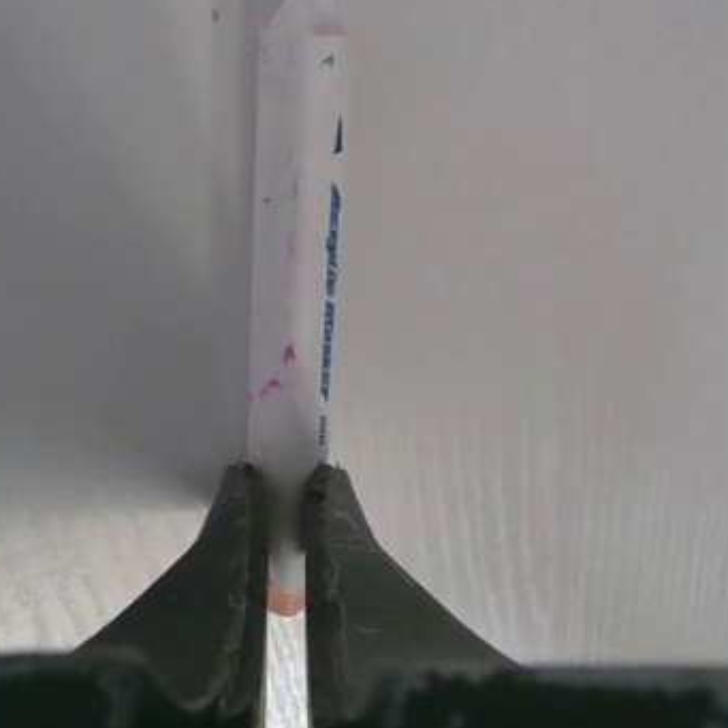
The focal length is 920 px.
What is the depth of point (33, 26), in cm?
10.6
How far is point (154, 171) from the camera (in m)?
0.120
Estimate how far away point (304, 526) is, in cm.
11.3
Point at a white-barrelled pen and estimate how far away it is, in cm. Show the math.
Position in the image: (299, 148)
Edges: (252, 233), (337, 236)
Size in pixels = sqrt((337 - 252)^2 + (236 - 233)^2) = 85 px
Physical size: about 1.2 cm
Distance = focal length * physical size / size in pixels = 920 * 1.2 / 85 = 13.0 cm
